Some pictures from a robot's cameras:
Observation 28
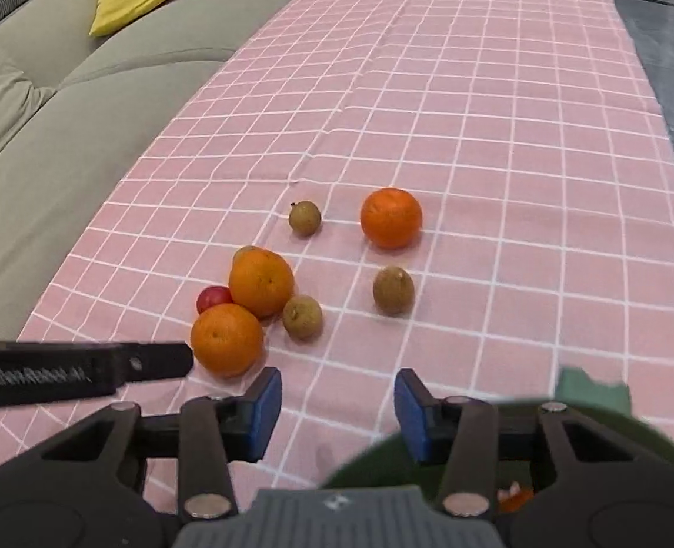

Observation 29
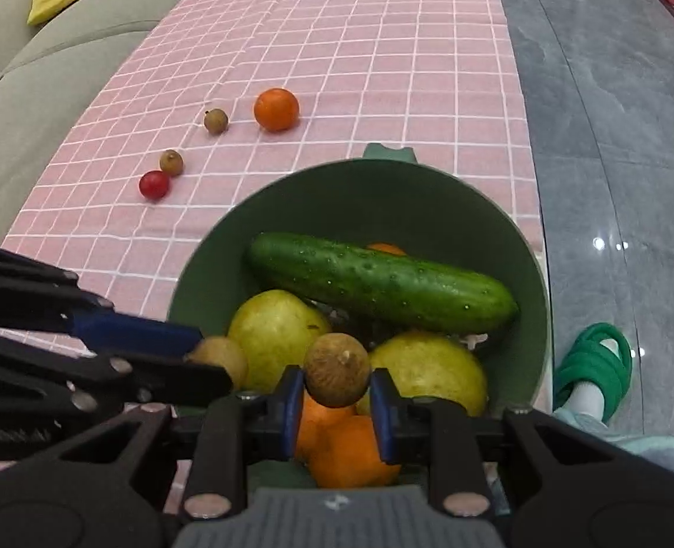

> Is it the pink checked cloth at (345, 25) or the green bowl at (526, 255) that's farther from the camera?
I think the pink checked cloth.
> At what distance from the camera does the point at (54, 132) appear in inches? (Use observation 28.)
Estimated at 26.0 inches.
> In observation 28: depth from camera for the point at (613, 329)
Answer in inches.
The depth is 9.3 inches.
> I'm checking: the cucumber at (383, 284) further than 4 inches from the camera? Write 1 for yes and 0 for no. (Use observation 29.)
1
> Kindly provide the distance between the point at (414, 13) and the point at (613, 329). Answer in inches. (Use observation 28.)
About 21.7 inches, straight-line.
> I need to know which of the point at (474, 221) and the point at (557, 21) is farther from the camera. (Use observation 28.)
Looks like the point at (557, 21).
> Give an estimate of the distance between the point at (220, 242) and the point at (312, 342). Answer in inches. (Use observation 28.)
5.3 inches
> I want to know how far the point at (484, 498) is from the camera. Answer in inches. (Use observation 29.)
Roughly 2.3 inches.
